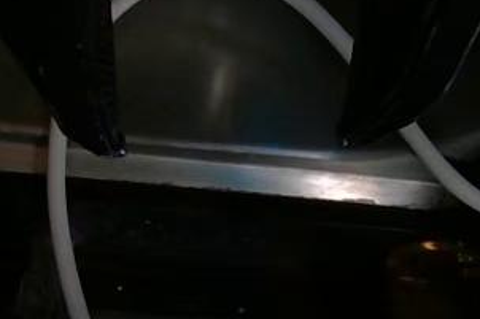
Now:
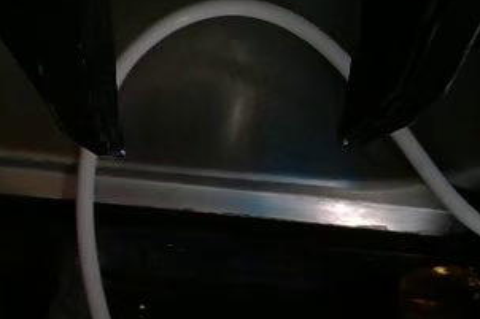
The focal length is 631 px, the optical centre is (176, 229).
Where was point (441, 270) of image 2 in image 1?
[429, 246]
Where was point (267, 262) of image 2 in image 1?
[250, 239]
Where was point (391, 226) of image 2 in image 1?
[379, 199]
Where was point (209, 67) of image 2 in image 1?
[187, 33]
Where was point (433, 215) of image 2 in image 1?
[421, 187]
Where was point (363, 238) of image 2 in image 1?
[349, 213]
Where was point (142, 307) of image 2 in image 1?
[119, 288]
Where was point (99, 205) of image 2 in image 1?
[71, 180]
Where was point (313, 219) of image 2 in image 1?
[298, 193]
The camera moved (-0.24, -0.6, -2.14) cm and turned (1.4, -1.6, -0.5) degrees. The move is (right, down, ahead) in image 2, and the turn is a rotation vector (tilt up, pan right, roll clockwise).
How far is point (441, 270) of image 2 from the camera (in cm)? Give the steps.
Same point in image 1: (429, 246)
Lens distortion: small
Corrected for the turn = (429, 246) rotated by (-1.4, 1.6, 0.5) degrees = (450, 264)
Parallax in x = 450 - 441 = 9 px, too small to triangulate
Depth ≈ 44.8 cm
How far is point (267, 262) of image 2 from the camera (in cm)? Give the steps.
Same point in image 1: (250, 239)
Lens distortion: small
Corrected for the turn = (250, 239) rotated by (-1.4, 1.6, 0.5) degrees = (268, 255)
Parallax in y = 255 - 262 = -7 px, too small to triangulate
Depth ≈ 47.0 cm
